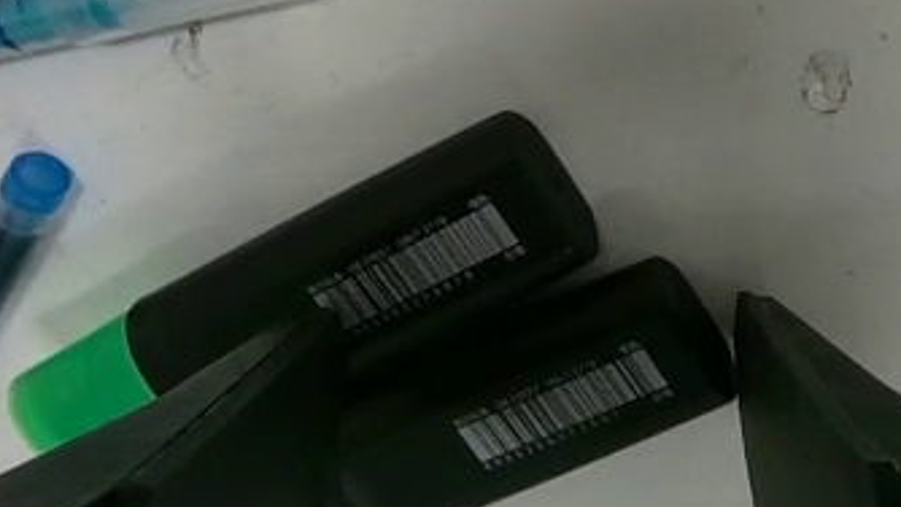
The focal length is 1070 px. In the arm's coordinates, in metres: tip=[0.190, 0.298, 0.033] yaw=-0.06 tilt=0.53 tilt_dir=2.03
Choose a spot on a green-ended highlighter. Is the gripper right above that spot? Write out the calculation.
Green-ended highlighter: at (478, 219)
Where the gripper would land: (539, 323)
Gap right in the image ≈ -0.005 m
Gap up in the image ≈ 0.018 m
Image right, in the arm's axes = (cos(yaw), sin(yaw)) = (cos(-0.06), sin(-0.06)) = (0.998, -0.060)
Image up, in the arm's axes = (-sin(yaw), cos(yaw)) = (0.060, 0.998)
Move = gap right · image right + gap up · image up = -0.005 · (0.998, -0.060) + 0.018 · (0.060, 0.998) = (-0.004, 0.018) m
Goal = tip + move = (0.190, 0.298) + (-0.004, 0.018) = (0.186, 0.316) m
Distance to move = √((-0.004)² + 0.018²) = 0.018 m
Lined up (within 0.02 m)? 0.018 < 0.02, so yes
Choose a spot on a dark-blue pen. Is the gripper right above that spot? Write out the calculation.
Dark-blue pen: at (36, 190)
Where the gripper would land: (539, 323)
Gap right in the image ≈ -0.082 m
Gap up in the image ≈ 0.011 m
Image right, in the arm's axes = (cos(yaw), sin(yaw)) = (cos(-0.06), sin(-0.06)) = (0.998, -0.060)
Image up, in the arm's axes = (-sin(yaw), cos(yaw)) = (0.060, 0.998)
Move = gap right · image right + gap up · image up = -0.082 · (0.998, -0.060) + 0.011 · (0.060, 0.998) = (-0.081, 0.016) m
Goal = tip + move = (0.190, 0.298) + (-0.081, 0.016) = (0.109, 0.314) m
Distance to move = √((-0.081)² + 0.016²) = 0.083 m
Lined up (within 0.02 m)? 0.083 ≥ 0.02, so no
